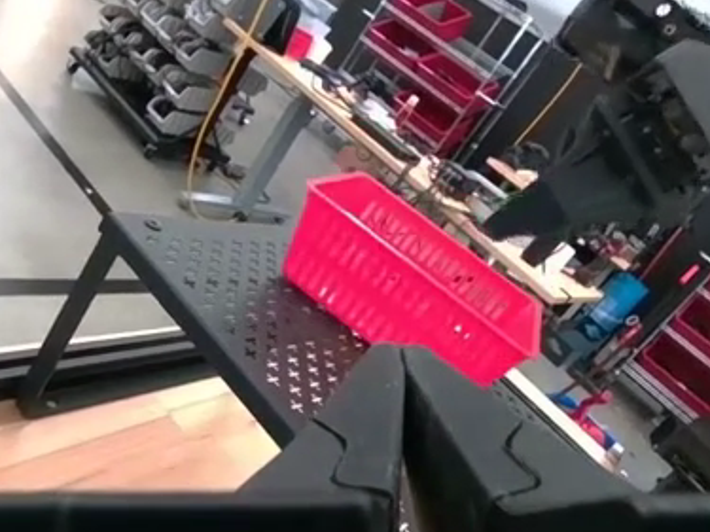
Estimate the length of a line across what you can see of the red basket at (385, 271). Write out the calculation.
True span: about 14.6 cm
Opposite edges: (304, 210), (513, 366)
Span in the image = sqrt((513 - 304)^2 + (366 - 210)^2) = 261 px
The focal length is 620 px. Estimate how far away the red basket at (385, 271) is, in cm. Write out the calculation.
Distance from the camera = focal length * true span / span in the image = 620 * 14.6 / 261 = 34.7 cm
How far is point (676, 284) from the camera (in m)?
3.743
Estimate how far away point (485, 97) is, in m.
4.463
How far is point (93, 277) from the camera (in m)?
0.309
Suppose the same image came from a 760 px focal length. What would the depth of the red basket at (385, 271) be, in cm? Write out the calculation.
Distance from the camera = focal length * true span / span in the image = 760 * 14.6 / 261 = 42.5 cm
